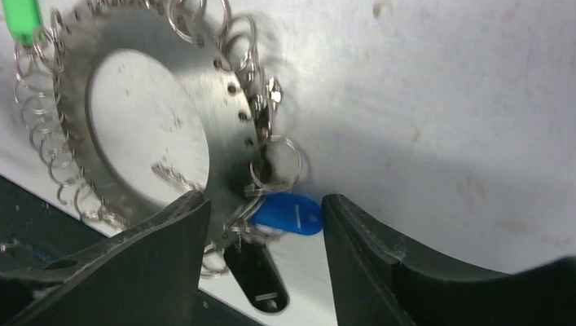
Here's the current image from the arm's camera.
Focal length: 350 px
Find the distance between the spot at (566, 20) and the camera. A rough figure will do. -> 10 centimeters
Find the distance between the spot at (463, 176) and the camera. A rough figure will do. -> 13 centimeters
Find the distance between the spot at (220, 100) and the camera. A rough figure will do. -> 15 centimeters
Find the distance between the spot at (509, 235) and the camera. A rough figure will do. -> 13 centimeters
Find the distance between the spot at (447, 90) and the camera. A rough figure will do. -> 12 centimeters
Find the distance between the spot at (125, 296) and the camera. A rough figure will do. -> 7 centimeters
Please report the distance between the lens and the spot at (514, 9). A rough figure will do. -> 10 centimeters
